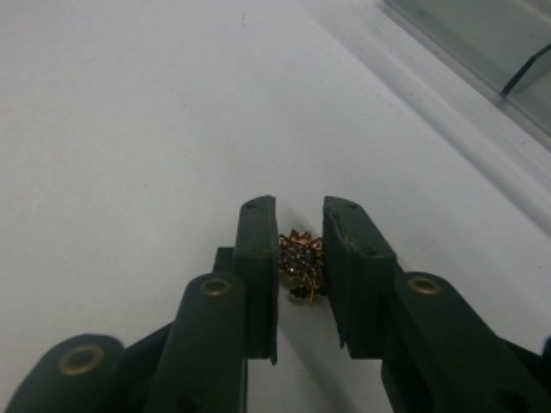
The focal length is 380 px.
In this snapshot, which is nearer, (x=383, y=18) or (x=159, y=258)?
(x=159, y=258)

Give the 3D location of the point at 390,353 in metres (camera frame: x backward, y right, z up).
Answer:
(-0.070, 0.021, -0.027)

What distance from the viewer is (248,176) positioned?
4.87 inches

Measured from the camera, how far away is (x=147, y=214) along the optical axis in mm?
119

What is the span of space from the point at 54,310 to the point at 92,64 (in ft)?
0.305

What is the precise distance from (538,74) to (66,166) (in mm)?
168

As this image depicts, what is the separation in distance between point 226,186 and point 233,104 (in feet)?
0.108

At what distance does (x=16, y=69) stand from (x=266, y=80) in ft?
0.322

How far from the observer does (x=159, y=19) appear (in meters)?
0.151

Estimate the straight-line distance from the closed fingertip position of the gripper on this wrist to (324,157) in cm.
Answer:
2.8

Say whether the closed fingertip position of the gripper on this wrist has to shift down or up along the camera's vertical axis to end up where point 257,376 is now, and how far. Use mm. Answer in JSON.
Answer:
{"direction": "down", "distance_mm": 40}

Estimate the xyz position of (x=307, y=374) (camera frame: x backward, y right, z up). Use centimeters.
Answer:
(-10.1, 0.9, -4.5)

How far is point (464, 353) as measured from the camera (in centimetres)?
5.2

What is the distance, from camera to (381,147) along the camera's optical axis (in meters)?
0.127

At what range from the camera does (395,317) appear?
0.066 metres

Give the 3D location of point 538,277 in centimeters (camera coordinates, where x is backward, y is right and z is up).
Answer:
(-11.0, 7.6, -2.1)

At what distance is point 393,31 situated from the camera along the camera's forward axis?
14.6 centimetres

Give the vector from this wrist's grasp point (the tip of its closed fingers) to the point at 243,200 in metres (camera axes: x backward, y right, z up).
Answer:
(-0.008, -0.016, 0.008)

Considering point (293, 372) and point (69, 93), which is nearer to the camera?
point (293, 372)

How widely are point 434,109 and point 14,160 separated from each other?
5.83 inches

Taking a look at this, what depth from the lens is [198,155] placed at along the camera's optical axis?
0.417 feet

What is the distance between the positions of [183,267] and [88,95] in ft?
0.253

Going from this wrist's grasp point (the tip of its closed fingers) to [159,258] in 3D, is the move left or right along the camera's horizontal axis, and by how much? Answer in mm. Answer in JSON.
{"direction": "left", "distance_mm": 42}

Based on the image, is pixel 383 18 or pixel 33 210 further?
pixel 383 18

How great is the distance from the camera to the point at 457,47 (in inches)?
5.51
